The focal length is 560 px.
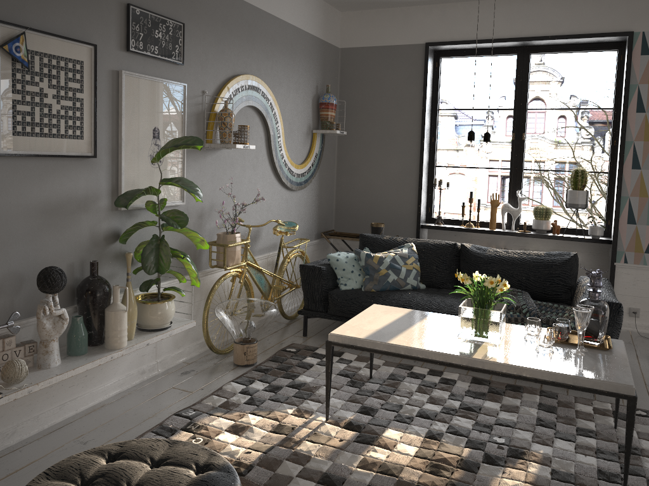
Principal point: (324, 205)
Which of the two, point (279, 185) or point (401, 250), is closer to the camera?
point (401, 250)

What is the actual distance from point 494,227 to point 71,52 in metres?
4.10

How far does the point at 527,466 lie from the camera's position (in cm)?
264

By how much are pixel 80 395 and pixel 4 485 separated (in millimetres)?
726

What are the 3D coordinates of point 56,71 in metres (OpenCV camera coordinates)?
(-1.34, -0.67, 2.80)

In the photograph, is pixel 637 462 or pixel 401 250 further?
pixel 401 250

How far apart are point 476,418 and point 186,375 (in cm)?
181

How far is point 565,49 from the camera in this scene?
17.3ft

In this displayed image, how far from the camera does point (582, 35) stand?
5.00 meters

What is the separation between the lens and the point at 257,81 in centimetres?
448

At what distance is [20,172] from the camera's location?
8.80 feet

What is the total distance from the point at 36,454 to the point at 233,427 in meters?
0.92

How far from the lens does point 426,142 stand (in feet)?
18.8

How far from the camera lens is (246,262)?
4.10 meters

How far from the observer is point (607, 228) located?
522 cm

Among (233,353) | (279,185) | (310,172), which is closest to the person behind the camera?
(233,353)

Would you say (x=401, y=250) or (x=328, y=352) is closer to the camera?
(x=328, y=352)

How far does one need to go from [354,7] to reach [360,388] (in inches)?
154

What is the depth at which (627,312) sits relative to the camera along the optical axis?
5.02m

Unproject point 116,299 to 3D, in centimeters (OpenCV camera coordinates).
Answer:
(-109, 50, 295)

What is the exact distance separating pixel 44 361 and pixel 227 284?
1495 mm

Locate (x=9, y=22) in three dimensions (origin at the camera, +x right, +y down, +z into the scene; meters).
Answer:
(-1.43, -0.83, 2.55)

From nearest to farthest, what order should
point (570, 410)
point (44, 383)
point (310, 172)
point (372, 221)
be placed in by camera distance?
point (44, 383), point (570, 410), point (310, 172), point (372, 221)
